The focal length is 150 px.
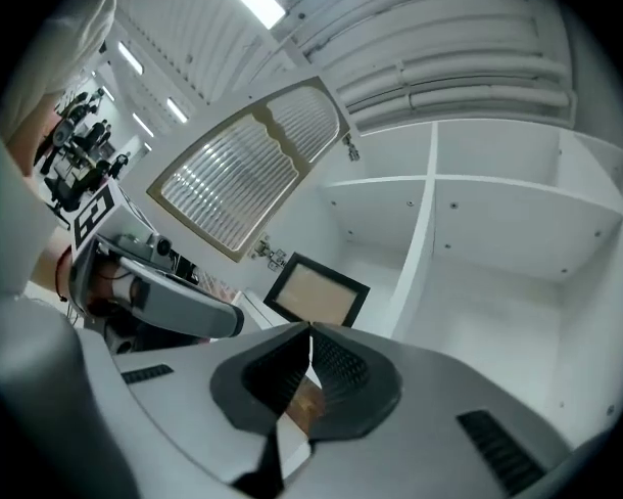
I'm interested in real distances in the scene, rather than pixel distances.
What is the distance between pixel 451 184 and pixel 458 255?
0.655ft

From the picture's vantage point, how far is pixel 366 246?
0.49 m

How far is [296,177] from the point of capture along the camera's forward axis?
0.35 metres

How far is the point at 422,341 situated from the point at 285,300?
0.31 metres

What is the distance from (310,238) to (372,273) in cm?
20.5

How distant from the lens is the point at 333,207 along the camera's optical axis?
16.82 inches

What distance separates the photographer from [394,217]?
1.067ft

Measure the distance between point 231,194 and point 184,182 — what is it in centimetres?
8.8

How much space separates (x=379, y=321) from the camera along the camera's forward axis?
1.125 feet

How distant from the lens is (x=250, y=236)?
306 mm

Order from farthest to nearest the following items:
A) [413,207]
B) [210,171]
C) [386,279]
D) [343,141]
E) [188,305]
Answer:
[343,141] > [386,279] > [413,207] > [210,171] > [188,305]

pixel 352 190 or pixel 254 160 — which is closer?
pixel 254 160

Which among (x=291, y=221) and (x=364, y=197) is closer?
(x=364, y=197)

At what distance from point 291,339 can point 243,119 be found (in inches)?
15.02

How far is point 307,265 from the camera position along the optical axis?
0.28m

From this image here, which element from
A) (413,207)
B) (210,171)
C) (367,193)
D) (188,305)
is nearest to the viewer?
(188,305)

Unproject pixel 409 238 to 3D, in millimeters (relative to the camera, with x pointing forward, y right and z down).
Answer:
(352, 247, -27)

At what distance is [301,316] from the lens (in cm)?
24.0

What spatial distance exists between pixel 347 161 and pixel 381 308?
463 millimetres

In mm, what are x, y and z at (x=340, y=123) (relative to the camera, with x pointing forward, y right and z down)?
(417, 92, -412)

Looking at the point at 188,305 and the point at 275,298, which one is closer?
the point at 188,305

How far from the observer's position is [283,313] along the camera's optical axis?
0.817 feet

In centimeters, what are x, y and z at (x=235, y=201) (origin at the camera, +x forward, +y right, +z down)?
(27.8, -14.8, -9.2)
